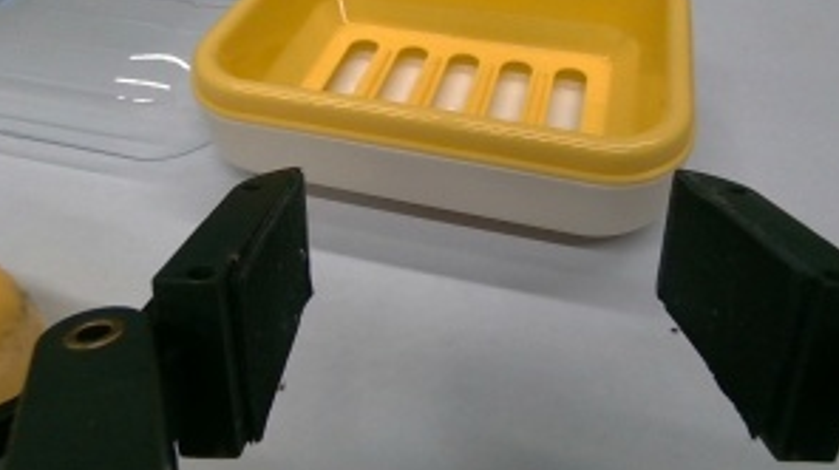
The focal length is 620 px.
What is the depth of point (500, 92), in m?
0.195
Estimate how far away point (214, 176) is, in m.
0.183
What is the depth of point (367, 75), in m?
0.199
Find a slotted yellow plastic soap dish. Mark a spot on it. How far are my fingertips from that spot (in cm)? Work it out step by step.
Where the fingertips would meet: at (481, 225), depth ≈ 11.2 cm
Slotted yellow plastic soap dish: at (452, 72), depth ≈ 20.3 cm
Forward = object depth - fingertip depth = 20.3 - 11.2 = 9.1 cm
Right of the fingertips ≈ -0.2 cm
Down from the fingertips ≈ -4.5 cm
Total distance = sqrt(forward^2 + right^2 + down^2) = sqrt(9.1^2 + (-0.2)^2 + (-4.5)^2) = 10.2 cm
